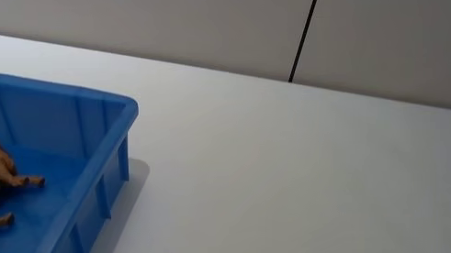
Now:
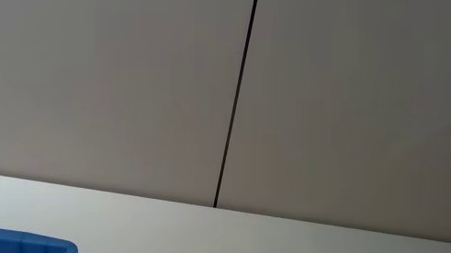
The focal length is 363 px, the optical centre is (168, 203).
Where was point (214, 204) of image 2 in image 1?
[290, 79]
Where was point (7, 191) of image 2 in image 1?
[63, 59]
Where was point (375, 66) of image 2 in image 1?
out of view
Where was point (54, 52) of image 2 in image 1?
out of view
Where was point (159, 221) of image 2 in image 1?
[226, 94]
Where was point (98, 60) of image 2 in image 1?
out of view
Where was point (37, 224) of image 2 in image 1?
hidden
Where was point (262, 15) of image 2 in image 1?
out of view
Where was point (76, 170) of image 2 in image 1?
[136, 37]
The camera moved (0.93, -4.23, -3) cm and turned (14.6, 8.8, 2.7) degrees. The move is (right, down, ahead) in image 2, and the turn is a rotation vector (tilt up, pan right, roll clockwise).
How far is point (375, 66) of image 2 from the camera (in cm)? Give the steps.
In image 1: out of view, so can't triangulate
Estimated depth ≈ 40.9 cm
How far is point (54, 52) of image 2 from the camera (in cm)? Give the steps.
In image 1: out of view, so can't triangulate
Estimated depth ≈ 45.5 cm
